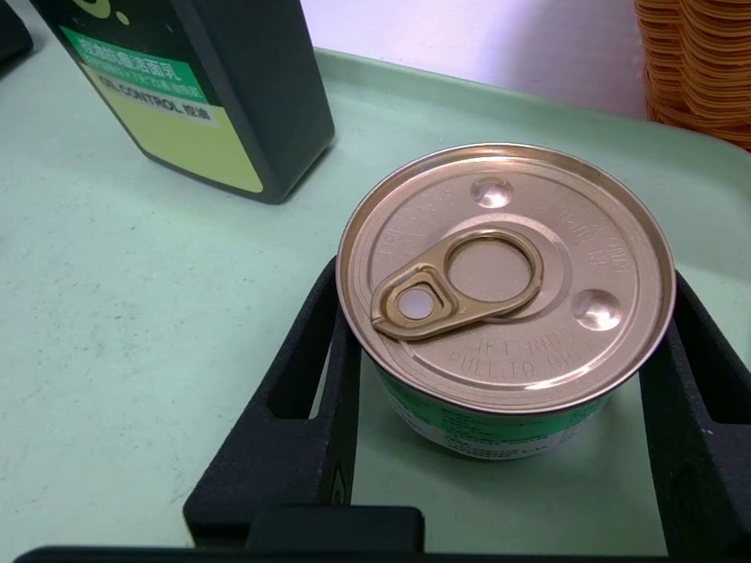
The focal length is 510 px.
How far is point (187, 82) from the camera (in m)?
0.145
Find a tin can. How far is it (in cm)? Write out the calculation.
Pixel: (504, 264)
Edge pixels: (382, 180), (609, 392)
Apparent size = sqrt((609 - 382)^2 + (392 - 180)^2) = 311 px
Physical size ≈ 7.1 cm
Distance from the camera = focal length * physical size / apparent size = 510 * 7.1 / 311 = 11.6 cm
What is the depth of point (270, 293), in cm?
16.0
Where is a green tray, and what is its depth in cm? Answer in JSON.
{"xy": [129, 306], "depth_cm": 15.8}
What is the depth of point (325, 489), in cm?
8.2
